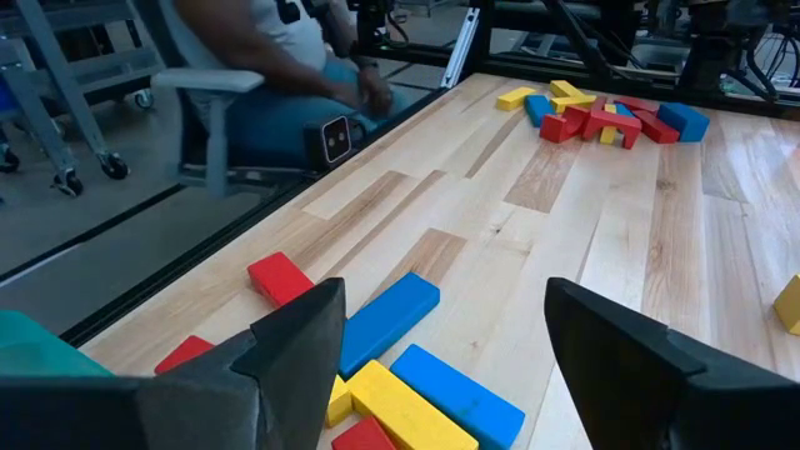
**Question:** After giving the photo a quarter turn to the left, is the gripper above or below the red block near (281,281)?
A) below
B) above
**Answer:** B)

**Question:** Scanning the photo from right to left, which object comes up first: the red block near (281,281) or the yellow block near (420,429)?
A) the red block
B) the yellow block
**Answer:** B)

